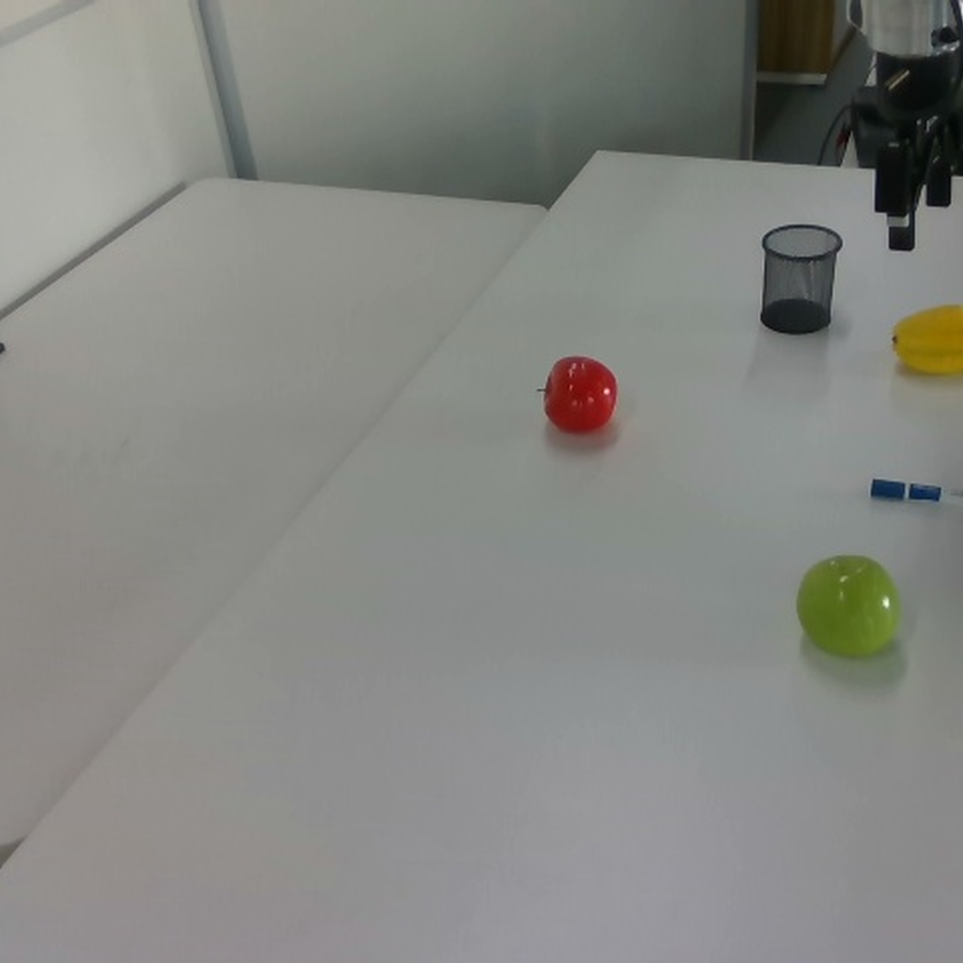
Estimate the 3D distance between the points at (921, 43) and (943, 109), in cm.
6.3
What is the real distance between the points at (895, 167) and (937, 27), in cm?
11.1
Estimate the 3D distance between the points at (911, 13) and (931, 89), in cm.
6.7
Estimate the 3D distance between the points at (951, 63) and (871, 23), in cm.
7.2
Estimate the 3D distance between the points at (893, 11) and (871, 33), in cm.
3.3
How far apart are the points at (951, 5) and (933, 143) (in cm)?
11.8
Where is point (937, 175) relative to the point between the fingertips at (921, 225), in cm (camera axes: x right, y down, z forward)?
1.8, -4.8, 0.9
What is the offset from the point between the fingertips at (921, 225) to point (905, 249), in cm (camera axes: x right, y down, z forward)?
-2.7, 2.9, -3.9
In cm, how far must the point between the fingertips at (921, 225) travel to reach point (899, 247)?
5.6
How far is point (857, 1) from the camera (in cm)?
103.2
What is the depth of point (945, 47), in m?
0.971
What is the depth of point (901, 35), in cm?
97.2
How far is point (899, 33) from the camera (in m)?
0.972
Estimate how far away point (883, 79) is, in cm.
101.3
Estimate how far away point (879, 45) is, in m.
0.991
